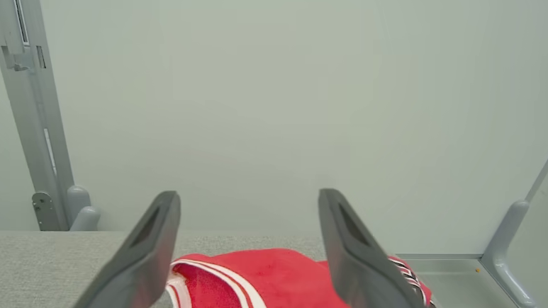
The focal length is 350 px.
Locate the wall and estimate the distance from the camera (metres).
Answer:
(237, 59), 0.523 metres

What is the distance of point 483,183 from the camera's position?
2.480 feet

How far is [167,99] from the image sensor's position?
1.737ft

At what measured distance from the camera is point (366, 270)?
82mm

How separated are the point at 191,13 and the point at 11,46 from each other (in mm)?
254

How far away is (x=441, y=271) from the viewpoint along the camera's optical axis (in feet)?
2.90

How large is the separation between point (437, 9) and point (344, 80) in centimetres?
16.4

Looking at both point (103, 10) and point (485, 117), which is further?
point (485, 117)

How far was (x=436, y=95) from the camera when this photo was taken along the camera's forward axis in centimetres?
62.3

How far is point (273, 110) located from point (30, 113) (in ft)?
1.24

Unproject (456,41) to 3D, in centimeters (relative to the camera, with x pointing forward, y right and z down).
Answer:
(58.4, 28.6, -17.6)

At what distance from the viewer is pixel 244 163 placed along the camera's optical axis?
2.004ft

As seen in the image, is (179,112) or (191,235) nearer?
(191,235)

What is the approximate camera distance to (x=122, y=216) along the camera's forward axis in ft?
2.02

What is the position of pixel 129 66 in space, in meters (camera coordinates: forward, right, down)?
(0.494, -0.210, -0.128)

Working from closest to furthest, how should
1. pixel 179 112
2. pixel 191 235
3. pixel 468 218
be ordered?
1. pixel 191 235
2. pixel 179 112
3. pixel 468 218

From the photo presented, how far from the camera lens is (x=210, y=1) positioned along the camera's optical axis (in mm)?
479

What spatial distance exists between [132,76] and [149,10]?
0.318 feet
